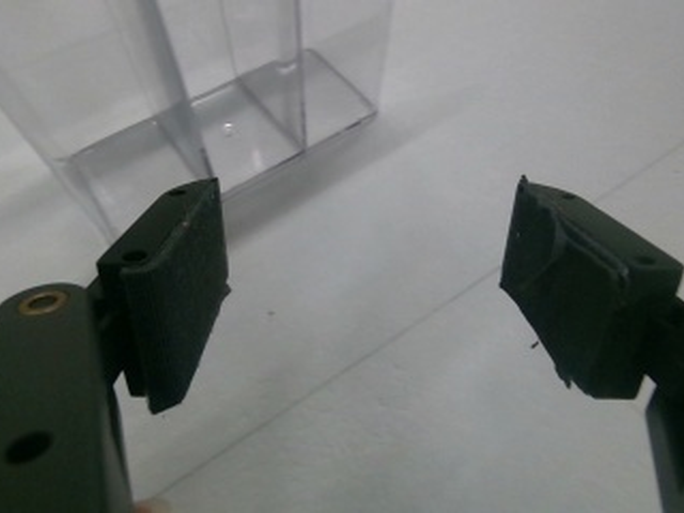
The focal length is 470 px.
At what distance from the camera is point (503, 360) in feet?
0.504

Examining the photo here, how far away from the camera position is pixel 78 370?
6.1 centimetres

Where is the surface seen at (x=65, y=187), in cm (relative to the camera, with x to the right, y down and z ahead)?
(-11.1, -2.8, 18.4)

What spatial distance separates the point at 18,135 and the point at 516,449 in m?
0.229

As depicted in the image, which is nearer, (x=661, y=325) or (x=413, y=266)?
(x=661, y=325)

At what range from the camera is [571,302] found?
0.294 ft

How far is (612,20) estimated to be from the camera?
246 millimetres

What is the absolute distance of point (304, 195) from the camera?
0.185m

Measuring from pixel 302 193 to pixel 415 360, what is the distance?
79 millimetres

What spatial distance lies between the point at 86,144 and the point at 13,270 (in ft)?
0.205

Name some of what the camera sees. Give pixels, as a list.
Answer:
- clear box (204, 97)

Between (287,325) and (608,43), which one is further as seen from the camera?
(608,43)

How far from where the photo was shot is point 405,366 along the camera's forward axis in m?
0.151

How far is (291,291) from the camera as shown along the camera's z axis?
163mm

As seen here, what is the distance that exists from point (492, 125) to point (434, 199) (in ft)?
0.171

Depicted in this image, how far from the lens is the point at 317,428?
0.140m

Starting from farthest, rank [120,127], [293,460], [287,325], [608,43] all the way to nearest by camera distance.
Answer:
1. [608,43]
2. [120,127]
3. [287,325]
4. [293,460]

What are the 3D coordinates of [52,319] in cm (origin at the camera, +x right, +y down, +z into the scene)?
(-4.4, 1.0, 7.0)
